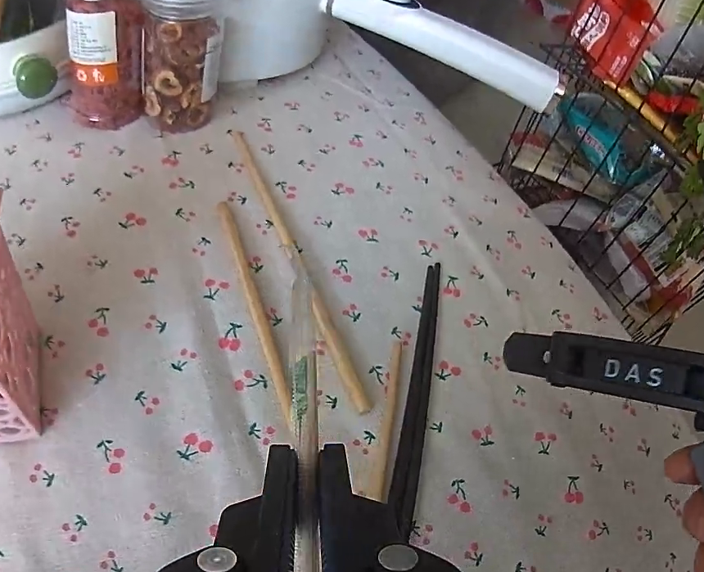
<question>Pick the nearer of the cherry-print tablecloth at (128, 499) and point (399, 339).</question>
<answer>The cherry-print tablecloth at (128, 499).</answer>
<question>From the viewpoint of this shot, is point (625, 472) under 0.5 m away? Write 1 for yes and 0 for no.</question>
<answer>1</answer>
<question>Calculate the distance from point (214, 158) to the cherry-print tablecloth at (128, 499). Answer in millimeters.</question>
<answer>248 mm.</answer>
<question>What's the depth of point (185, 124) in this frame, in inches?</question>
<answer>14.3 in.</answer>
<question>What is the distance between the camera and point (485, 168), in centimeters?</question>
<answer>43.8 cm.</answer>
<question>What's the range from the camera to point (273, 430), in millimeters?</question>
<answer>242 mm.</answer>
